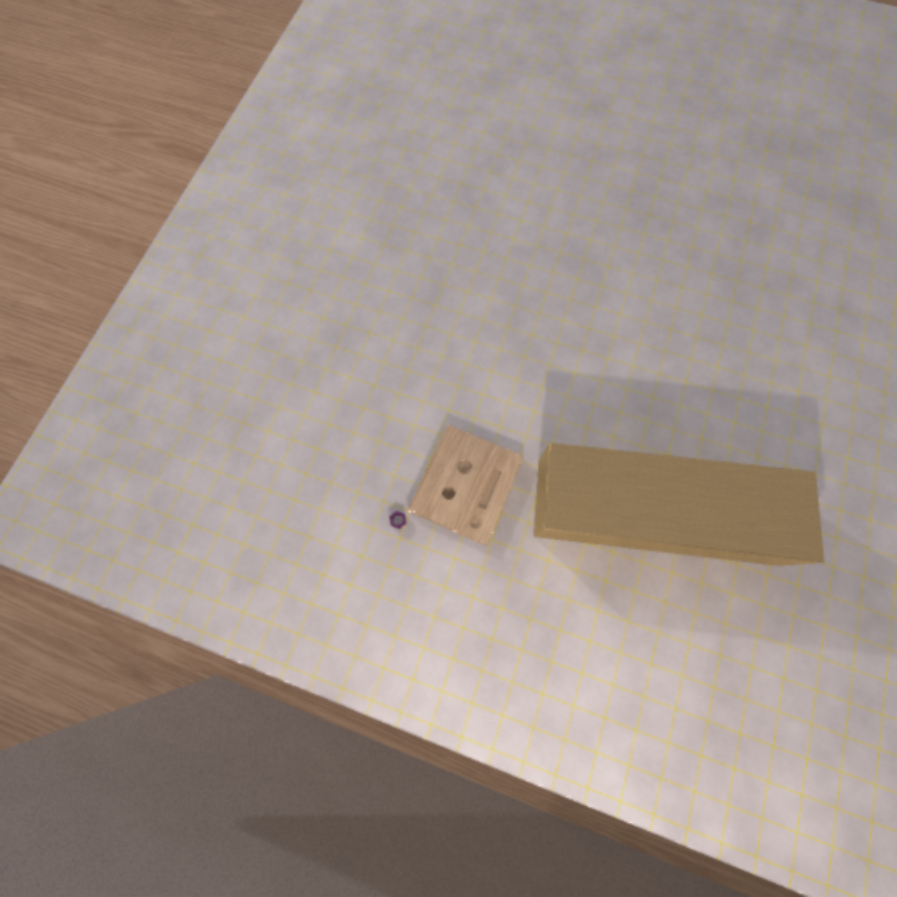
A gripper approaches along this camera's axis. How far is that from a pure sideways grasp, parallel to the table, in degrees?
~74 deg.

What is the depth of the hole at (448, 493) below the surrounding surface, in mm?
~9 mm.

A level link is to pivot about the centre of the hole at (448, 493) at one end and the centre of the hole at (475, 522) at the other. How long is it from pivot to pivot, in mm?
~41 mm.

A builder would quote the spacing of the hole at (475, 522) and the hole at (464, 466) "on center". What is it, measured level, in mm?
~60 mm.

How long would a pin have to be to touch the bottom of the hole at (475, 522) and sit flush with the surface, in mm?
~5 mm.

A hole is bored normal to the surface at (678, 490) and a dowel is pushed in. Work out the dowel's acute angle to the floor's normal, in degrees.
~0 deg.

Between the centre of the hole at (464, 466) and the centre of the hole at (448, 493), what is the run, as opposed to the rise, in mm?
~32 mm.

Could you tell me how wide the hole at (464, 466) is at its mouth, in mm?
~16 mm.

